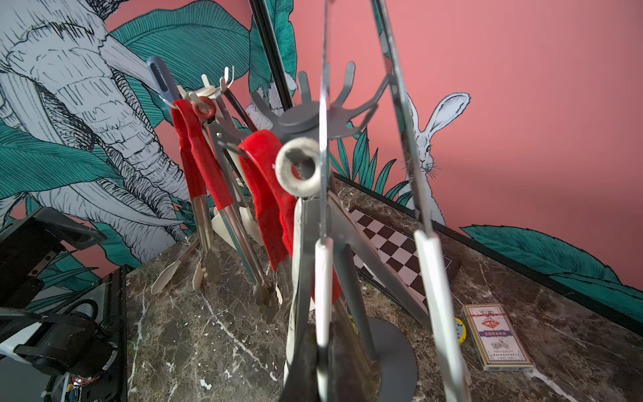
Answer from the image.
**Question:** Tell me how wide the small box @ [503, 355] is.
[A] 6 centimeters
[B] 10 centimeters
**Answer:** A

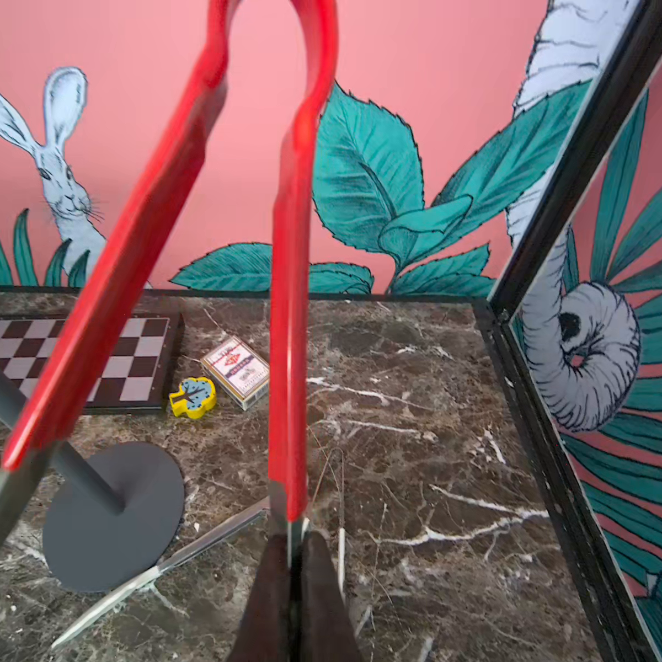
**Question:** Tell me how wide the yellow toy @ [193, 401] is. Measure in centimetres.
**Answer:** 6 centimeters.

